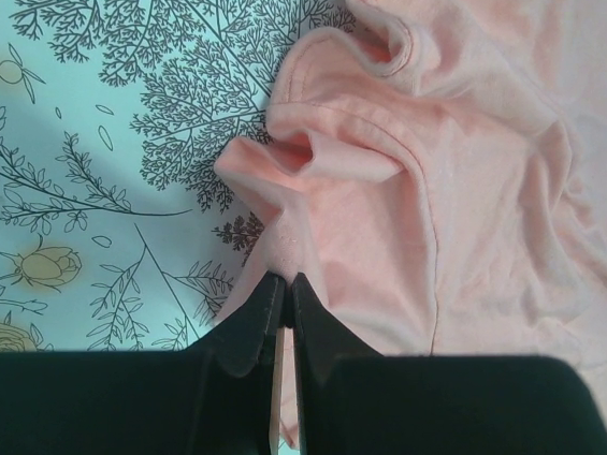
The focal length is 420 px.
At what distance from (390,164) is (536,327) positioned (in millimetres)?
214

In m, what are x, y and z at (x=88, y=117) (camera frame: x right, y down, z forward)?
(-0.073, -0.038, 0.140)

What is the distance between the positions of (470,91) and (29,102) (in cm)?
17.2

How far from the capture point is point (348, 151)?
6.83 inches

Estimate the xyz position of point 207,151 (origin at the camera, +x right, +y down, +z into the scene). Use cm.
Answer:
(-3.7, -3.0, 16.4)

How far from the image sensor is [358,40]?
0.543ft

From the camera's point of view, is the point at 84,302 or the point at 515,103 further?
the point at 515,103

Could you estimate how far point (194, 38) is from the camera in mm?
148

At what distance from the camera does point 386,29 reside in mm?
154

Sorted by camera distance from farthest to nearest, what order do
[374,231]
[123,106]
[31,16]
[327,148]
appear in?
[374,231]
[327,148]
[123,106]
[31,16]

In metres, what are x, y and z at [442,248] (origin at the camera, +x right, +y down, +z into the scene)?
(0.076, 0.011, 0.234)

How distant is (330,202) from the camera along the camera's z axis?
0.634ft

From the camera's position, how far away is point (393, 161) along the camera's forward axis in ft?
0.613

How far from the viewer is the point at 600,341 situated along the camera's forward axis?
0.373 meters

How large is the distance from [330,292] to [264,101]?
0.096m

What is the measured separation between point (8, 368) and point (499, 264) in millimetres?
278

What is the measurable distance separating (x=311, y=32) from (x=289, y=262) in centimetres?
8.8

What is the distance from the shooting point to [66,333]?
0.161 metres

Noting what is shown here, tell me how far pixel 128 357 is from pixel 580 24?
10.97 inches

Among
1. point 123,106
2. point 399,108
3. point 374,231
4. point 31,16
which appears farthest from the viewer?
point 374,231

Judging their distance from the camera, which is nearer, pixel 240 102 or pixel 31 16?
pixel 31 16

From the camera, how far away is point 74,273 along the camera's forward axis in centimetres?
15.5
